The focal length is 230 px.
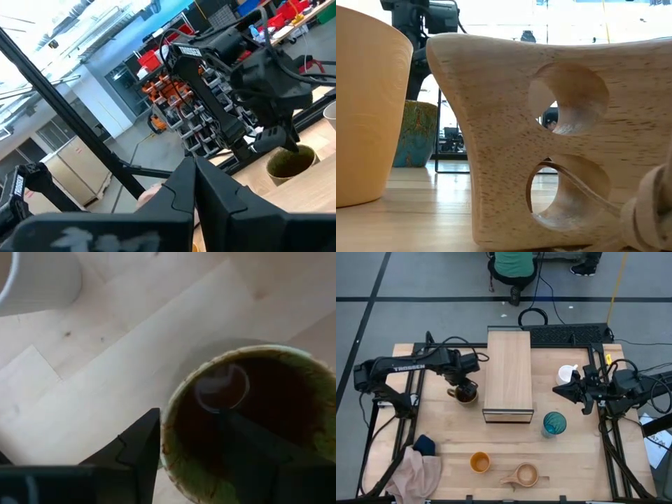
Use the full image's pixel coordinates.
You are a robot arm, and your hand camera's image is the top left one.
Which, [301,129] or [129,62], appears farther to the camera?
[129,62]

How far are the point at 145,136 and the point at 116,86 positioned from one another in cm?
136.7

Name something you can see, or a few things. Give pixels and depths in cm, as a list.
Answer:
- olive mug (290, 162): 48.2 cm

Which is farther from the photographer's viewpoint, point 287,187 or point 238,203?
point 287,187

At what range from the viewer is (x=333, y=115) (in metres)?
0.54

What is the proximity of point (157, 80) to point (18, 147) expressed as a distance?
3.81 m

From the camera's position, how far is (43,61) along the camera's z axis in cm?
450.1

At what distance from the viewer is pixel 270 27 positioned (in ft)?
7.61

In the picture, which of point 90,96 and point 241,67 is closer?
point 241,67

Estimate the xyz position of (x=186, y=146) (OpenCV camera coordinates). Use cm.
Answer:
(20.3, 22.8, 258.1)

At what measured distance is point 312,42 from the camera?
3534mm

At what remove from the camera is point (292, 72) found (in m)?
0.36

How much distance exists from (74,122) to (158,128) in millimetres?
4336

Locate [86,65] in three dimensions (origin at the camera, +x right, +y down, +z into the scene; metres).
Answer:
(-1.859, -1.391, 5.214)

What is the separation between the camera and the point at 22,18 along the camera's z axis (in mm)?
3581

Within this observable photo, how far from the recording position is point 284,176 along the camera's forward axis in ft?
1.59

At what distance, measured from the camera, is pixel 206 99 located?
66.6cm

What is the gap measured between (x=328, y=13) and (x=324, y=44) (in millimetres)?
815
